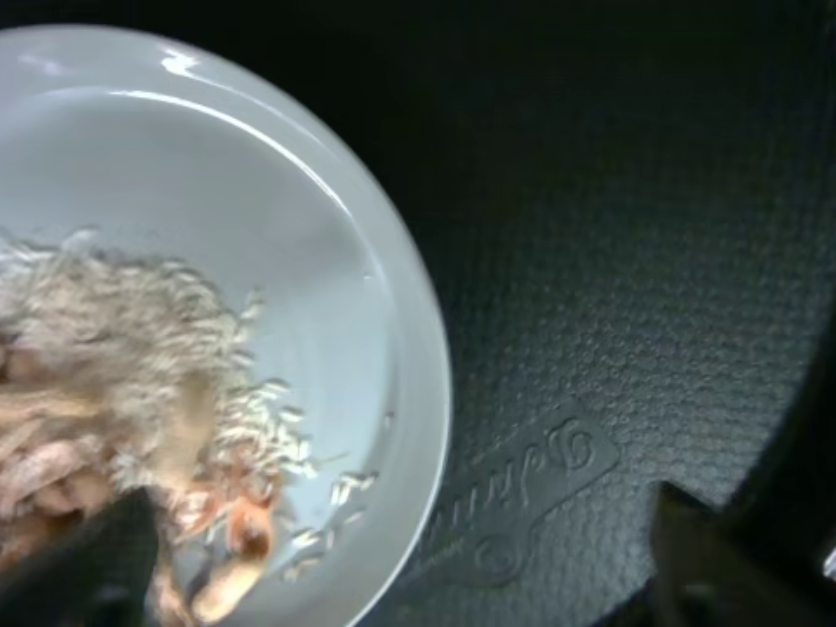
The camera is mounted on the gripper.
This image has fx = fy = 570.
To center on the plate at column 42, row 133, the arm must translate left.
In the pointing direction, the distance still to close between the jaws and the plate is 9.2 centimeters.
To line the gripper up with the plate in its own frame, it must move 4.9 centimeters up.
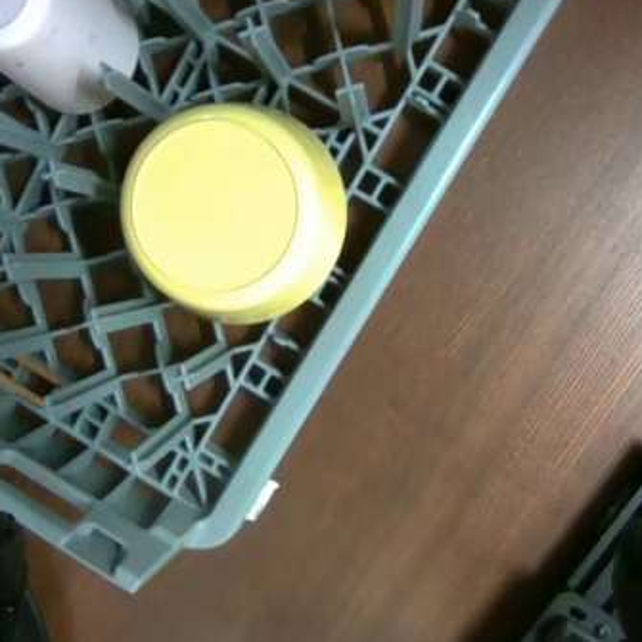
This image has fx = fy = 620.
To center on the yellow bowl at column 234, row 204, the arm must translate left.
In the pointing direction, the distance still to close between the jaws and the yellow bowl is 22.0 centimeters.
